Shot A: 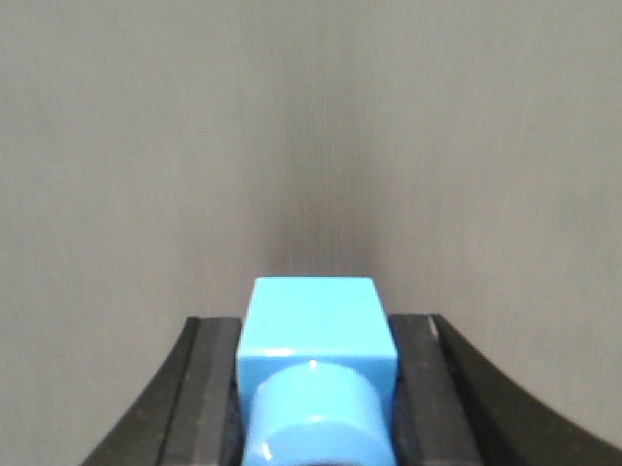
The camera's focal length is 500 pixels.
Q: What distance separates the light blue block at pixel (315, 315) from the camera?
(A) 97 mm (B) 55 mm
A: A
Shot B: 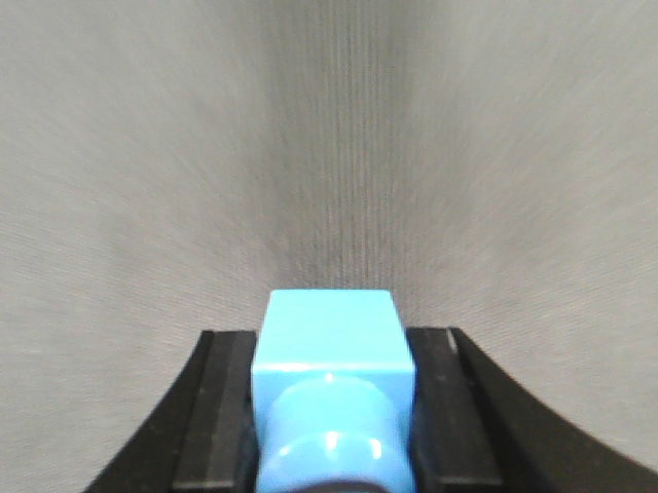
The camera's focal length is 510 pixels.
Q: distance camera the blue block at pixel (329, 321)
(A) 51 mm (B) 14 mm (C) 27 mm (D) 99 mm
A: D
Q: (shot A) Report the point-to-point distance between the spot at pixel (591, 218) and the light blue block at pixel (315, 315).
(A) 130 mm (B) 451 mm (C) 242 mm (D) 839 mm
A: C
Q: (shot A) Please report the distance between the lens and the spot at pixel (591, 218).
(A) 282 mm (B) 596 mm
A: A
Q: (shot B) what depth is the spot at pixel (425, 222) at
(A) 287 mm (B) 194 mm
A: B
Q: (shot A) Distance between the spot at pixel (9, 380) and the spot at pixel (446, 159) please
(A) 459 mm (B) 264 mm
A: B
